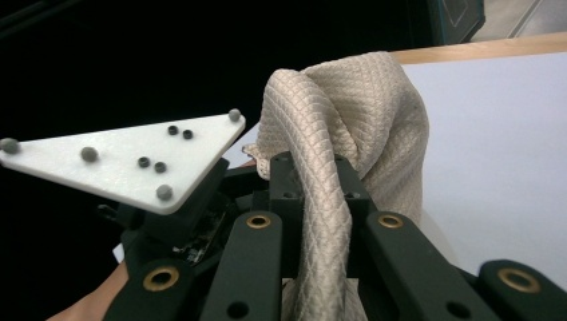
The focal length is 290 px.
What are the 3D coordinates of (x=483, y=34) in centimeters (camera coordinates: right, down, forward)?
(105.8, -66.6, 152.2)

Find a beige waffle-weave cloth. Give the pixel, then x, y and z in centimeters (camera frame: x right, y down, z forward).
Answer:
(348, 134), at (2.5, -1.0, 11.2)

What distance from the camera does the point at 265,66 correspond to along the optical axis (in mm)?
1056

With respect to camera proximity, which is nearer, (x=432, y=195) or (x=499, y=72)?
(x=432, y=195)

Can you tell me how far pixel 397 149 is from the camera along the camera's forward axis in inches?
4.84

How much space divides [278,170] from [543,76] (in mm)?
378

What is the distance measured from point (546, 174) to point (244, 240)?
279 mm

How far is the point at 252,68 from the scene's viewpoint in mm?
1020

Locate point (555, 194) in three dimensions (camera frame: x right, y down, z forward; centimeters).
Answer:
(20.6, 2.6, 21.8)

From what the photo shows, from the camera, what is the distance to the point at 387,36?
51.61 inches

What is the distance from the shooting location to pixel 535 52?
0.38 meters

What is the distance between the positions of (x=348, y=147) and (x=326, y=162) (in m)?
0.03

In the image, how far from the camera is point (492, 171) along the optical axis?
25.7cm

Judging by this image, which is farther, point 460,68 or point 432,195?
point 460,68

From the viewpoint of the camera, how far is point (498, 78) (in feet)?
1.15

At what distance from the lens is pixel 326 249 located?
69mm

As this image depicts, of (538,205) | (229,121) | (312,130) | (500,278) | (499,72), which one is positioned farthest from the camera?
(499,72)

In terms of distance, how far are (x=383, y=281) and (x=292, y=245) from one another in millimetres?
25
